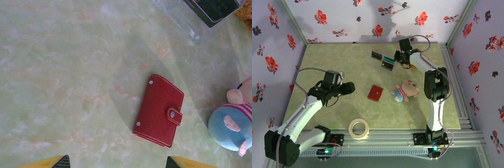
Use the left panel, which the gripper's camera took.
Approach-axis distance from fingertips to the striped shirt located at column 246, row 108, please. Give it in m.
0.193
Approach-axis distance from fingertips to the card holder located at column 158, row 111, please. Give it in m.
0.160
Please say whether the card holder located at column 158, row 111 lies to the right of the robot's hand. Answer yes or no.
yes
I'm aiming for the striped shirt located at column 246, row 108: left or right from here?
right
